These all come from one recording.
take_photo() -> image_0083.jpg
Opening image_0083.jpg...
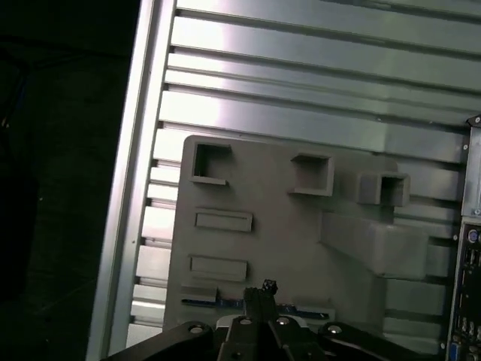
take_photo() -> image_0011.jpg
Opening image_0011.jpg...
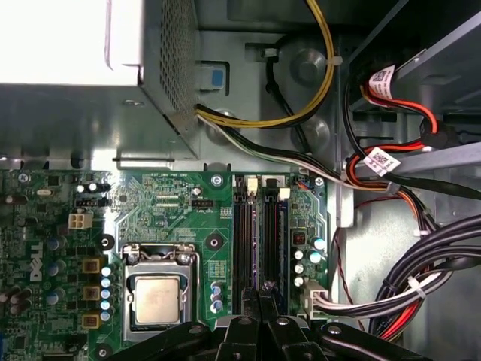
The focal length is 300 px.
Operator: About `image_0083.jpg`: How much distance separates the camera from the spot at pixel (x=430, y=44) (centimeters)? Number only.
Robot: 30.9
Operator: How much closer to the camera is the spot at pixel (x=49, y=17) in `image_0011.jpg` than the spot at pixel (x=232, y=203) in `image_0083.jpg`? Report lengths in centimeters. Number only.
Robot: 22.6
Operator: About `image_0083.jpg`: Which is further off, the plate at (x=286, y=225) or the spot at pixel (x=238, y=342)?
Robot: plate at (x=286, y=225)
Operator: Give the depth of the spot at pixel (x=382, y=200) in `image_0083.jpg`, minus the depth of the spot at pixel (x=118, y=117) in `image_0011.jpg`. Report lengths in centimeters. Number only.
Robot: 19.2
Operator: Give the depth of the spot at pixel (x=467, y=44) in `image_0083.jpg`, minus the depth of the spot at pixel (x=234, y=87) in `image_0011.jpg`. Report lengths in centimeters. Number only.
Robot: 8.5
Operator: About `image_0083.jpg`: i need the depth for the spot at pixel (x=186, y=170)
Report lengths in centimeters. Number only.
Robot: 29.6
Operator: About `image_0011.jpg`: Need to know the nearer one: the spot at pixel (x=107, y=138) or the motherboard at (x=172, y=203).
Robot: spot at pixel (x=107, y=138)
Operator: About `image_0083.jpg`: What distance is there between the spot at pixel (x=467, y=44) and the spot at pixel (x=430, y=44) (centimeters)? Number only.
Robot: 3.9
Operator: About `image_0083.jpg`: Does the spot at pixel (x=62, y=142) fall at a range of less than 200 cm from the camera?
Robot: Yep.
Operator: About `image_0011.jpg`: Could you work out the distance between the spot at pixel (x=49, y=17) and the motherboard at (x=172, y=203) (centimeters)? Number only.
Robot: 15.0
